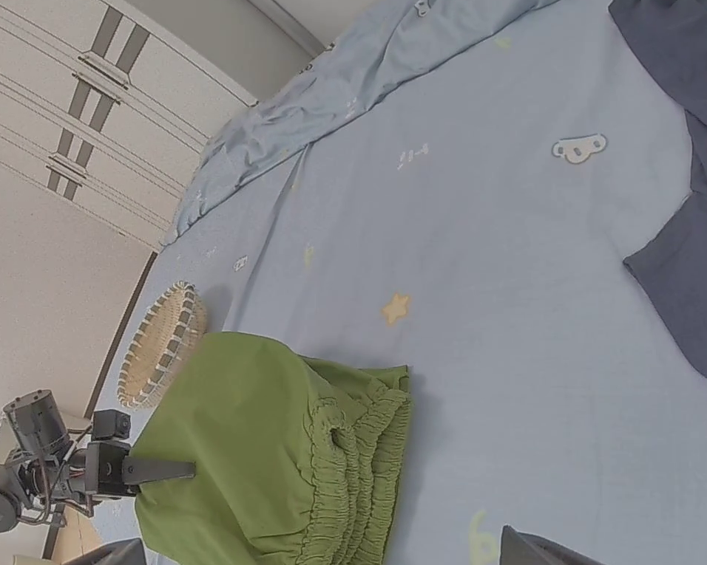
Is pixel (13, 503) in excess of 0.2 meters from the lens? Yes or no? Yes
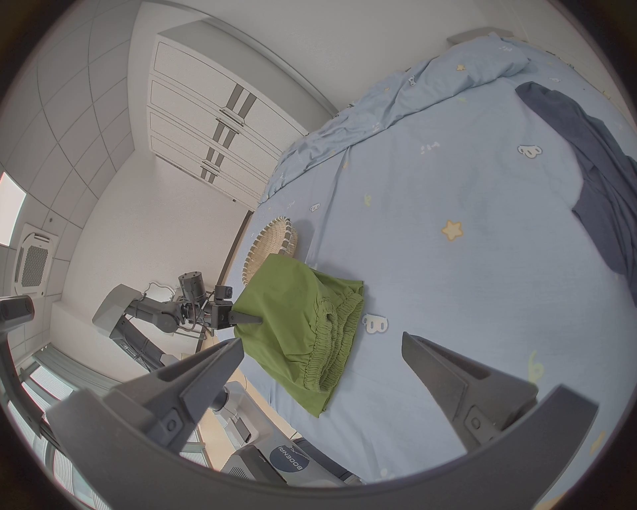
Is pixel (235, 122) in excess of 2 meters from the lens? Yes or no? No
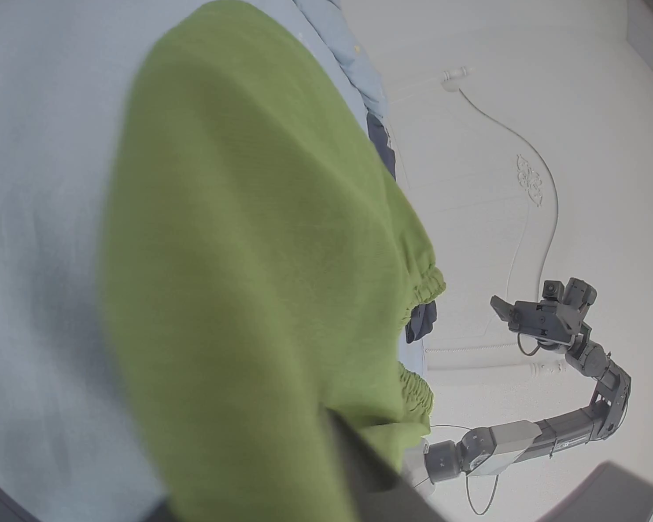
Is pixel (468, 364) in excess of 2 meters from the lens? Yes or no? No
